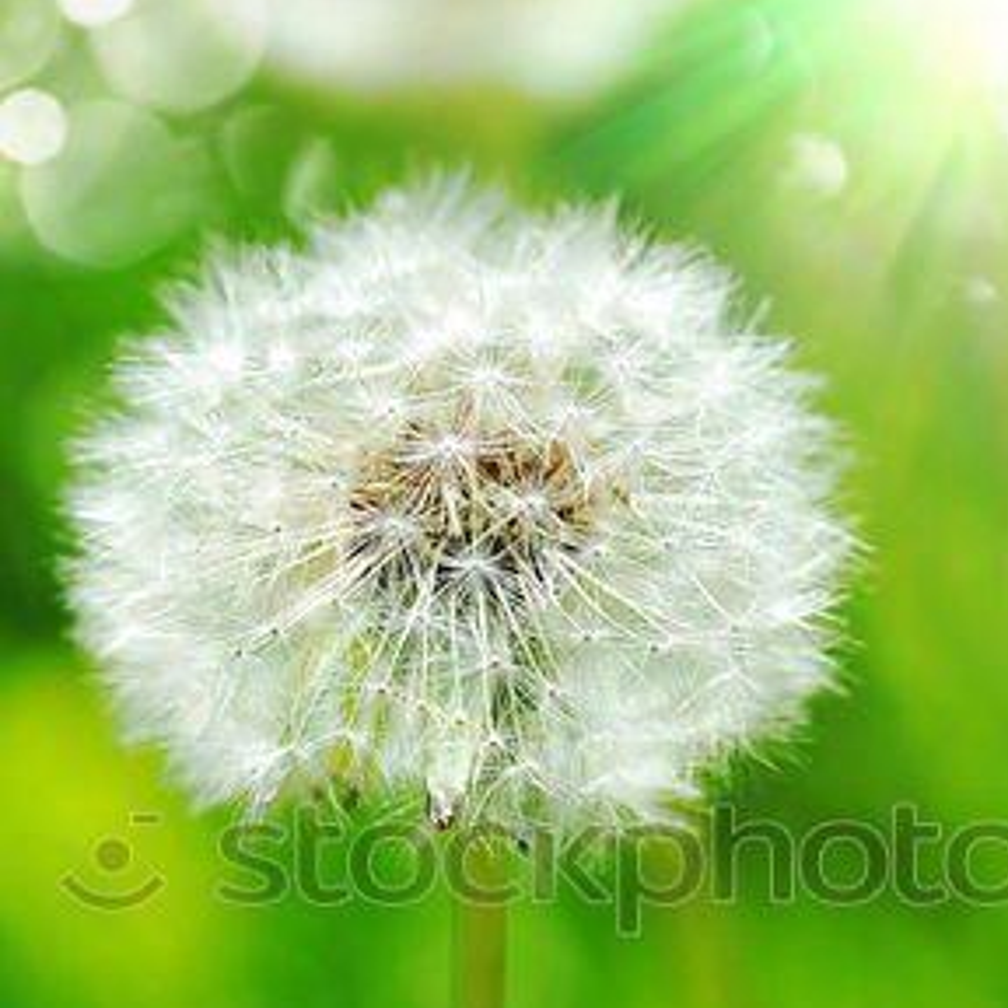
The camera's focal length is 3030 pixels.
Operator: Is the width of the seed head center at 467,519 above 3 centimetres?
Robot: Nope
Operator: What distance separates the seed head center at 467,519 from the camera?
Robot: 18.3 centimetres
